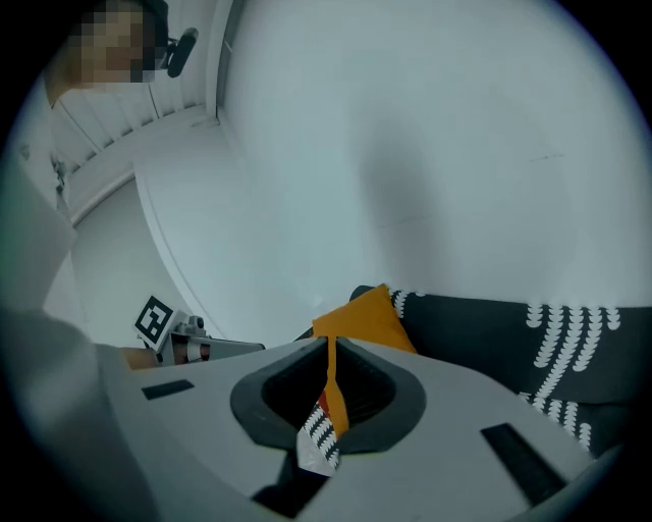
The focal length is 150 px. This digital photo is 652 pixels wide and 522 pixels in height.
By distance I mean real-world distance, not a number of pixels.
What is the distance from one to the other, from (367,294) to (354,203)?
39.6cm

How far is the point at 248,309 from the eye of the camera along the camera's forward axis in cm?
128.3

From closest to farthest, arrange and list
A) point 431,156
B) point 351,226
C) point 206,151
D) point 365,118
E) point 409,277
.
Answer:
point 431,156, point 365,118, point 409,277, point 351,226, point 206,151

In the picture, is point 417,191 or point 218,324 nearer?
point 417,191

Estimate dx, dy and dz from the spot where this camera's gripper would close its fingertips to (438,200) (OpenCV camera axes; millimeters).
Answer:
(317, -219, 254)

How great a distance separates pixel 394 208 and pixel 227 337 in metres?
1.58

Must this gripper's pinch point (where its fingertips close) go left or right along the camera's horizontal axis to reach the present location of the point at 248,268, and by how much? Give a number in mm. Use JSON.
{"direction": "left", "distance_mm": 715}

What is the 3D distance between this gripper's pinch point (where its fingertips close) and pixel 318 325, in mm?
647

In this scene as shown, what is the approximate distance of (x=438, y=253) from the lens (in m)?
0.43

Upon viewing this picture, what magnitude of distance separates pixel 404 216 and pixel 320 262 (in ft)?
2.29

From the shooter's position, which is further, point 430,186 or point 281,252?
point 281,252

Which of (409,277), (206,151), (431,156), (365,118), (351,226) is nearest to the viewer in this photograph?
(431,156)

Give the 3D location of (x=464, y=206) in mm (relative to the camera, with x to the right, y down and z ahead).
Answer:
(357, -139, 313)

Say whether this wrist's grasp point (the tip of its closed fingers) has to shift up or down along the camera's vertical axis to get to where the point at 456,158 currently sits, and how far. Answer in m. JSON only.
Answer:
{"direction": "up", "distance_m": 0.302}

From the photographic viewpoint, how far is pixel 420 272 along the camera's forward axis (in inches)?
20.18

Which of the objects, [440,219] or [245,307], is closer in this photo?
[440,219]

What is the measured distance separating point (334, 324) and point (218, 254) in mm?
1158

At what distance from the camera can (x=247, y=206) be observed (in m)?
1.31

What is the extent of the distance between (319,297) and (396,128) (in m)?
1.31

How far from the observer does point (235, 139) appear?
1220mm

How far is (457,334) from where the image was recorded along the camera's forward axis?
0.39m

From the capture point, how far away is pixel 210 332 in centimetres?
108.2

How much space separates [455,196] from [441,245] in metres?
0.15

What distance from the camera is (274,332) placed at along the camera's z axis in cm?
140.2

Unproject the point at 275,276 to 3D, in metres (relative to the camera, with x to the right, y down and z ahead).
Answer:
(-0.502, 0.165, 1.436)

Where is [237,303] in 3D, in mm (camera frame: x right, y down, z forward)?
(-802, 390, 1238)

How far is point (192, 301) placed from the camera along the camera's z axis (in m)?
1.03
